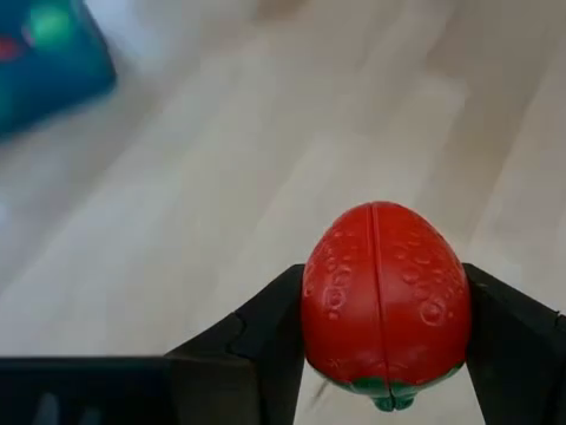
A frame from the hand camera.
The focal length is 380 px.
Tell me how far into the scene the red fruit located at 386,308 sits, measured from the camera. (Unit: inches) 3.0 in
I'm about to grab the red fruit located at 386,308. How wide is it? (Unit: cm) 3.7 cm
